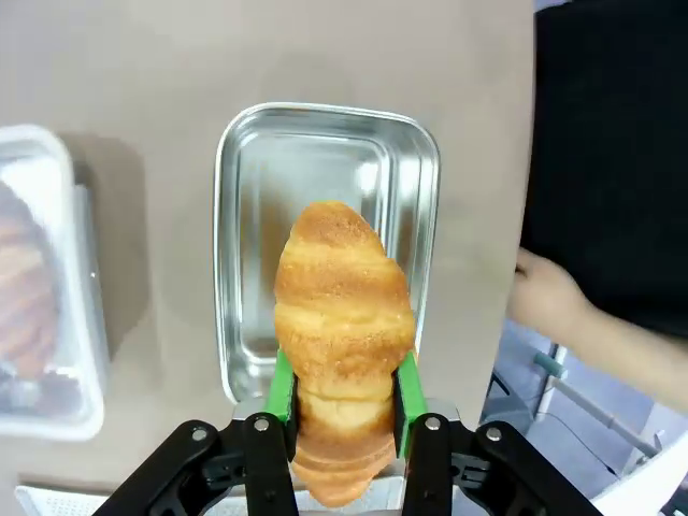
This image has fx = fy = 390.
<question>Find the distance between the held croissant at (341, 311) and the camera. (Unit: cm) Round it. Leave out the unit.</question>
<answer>12</answer>
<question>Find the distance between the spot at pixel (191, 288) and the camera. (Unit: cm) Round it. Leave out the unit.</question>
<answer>25</answer>
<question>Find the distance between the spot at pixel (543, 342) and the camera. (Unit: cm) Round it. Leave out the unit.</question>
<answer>162</answer>
